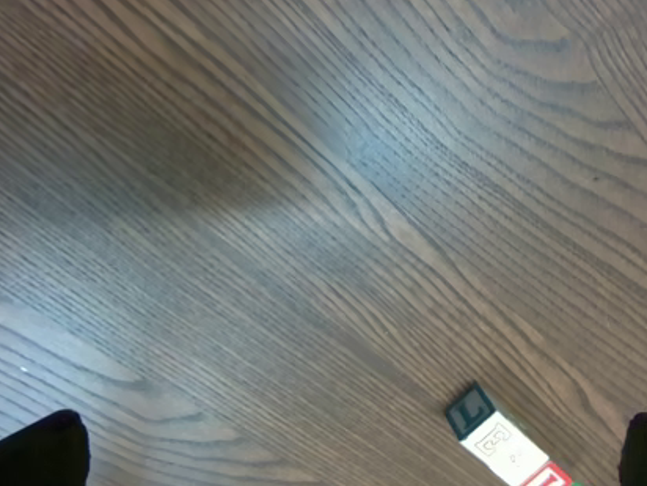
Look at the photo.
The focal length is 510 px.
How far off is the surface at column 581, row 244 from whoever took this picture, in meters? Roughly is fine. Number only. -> 0.30
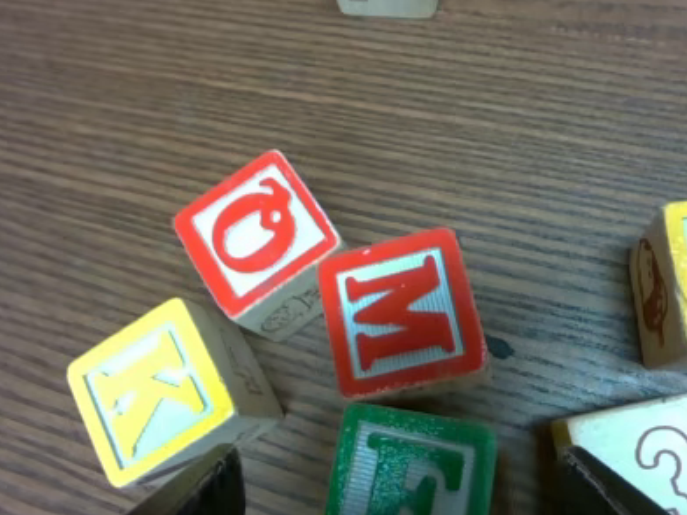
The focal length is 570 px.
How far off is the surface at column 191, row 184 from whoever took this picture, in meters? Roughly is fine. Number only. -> 0.17
